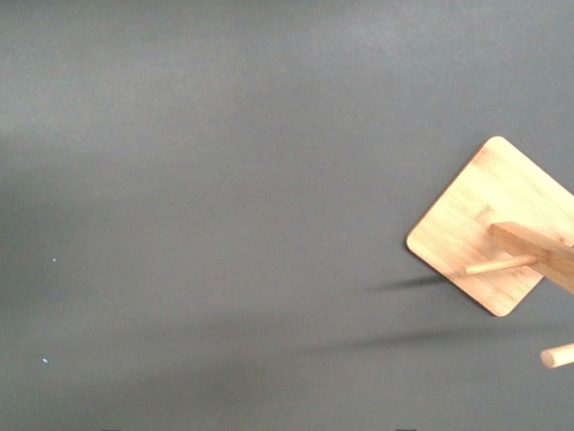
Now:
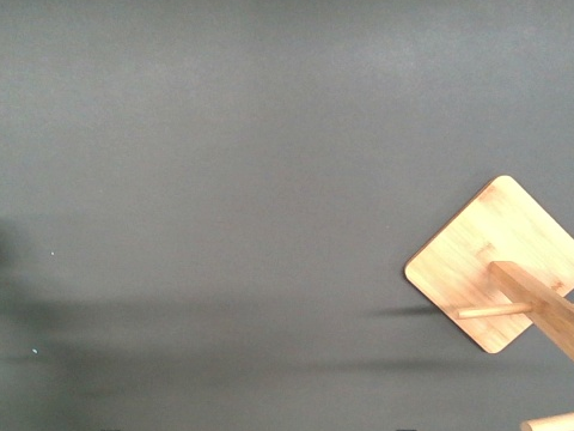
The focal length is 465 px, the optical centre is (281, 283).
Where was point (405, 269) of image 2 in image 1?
[407, 240]
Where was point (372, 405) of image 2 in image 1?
[386, 381]
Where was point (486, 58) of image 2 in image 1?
[466, 21]
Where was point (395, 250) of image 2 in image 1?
[394, 223]
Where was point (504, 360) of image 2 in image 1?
[514, 323]
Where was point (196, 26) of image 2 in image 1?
[177, 19]
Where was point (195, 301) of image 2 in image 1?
[200, 293]
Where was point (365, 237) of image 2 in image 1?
[363, 212]
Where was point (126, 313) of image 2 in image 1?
[132, 312]
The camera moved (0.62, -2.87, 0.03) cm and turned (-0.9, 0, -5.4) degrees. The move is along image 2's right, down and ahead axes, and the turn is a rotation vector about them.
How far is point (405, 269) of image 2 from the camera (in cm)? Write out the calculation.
In image 1: (407, 240)
Lens distortion: small
Without the rotation = (407, 240) rotated by (0.9, 0, 5.4) degrees = (411, 245)
Disparity in y = 245 - 269 = -24 px
Pixels from centre = 245 - 283 = -38 px
Depth = (focal length × move down - pixels from centre × move ahead) / disparity = (465 × (-2.87) - (-38) × 0.03) / (-24) = (-1334.55 - (-1.14)) / (-24) = -1333.41 / (-24) = 55.6 cm
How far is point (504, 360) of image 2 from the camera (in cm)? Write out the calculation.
In image 1: (514, 323)
Lens distortion: small
Without the rotation = (514, 323) rotated by (0.9, 0, 5.4) degrees = (509, 337)
Disparity in y = 337 - 360 = -23 px
Pixels from centre = 337 - 283 = 54 px
Depth = (focal length × move down - pixels from centre × move ahead) / disparity = (465 × (-2.87) - 54 × 0.03) / (-23) = (-1334.55 - 1.62) / (-23) = -1336.17 / (-23) = 58.1 cm
